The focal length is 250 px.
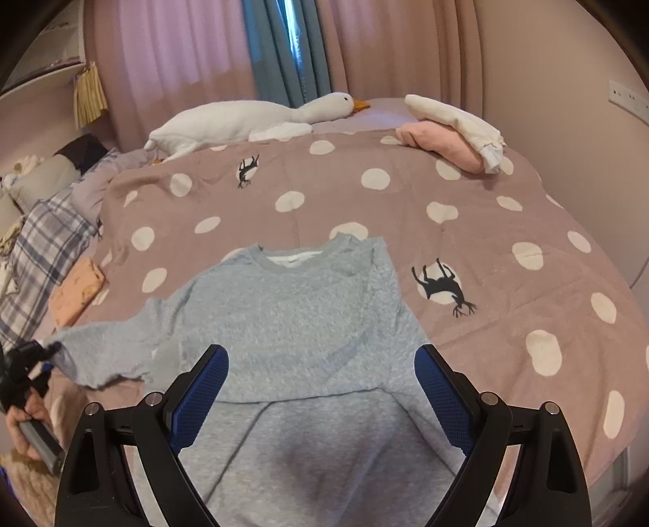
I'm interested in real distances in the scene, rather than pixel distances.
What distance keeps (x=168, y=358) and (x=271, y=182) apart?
449 mm

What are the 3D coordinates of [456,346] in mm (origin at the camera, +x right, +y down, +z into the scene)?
(150, 77, 250)

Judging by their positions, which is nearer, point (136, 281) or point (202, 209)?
point (136, 281)

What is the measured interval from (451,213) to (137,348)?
23.59 inches

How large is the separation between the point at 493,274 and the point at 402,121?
70.7cm

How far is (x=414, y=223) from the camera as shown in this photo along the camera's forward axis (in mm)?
421

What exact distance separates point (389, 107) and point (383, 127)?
34.9 centimetres

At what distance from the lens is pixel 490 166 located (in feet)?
1.400

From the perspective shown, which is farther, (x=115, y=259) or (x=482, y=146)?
(x=115, y=259)

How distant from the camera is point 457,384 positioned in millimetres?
76

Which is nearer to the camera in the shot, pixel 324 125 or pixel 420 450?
pixel 420 450

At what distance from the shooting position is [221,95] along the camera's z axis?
1.005m

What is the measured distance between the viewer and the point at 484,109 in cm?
100.4

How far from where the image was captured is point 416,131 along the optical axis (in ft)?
1.634

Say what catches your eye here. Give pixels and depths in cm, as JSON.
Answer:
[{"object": "pink dotted bedspread", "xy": [365, 202], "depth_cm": 48.6}, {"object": "white goose plush", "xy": [252, 121], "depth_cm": 66.5}, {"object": "grey sweatshirt", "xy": [292, 320], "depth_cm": 31.2}]

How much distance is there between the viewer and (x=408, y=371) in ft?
0.776

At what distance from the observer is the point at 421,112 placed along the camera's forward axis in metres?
0.491

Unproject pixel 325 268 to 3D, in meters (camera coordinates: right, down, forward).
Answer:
(0.002, -0.016, 0.368)
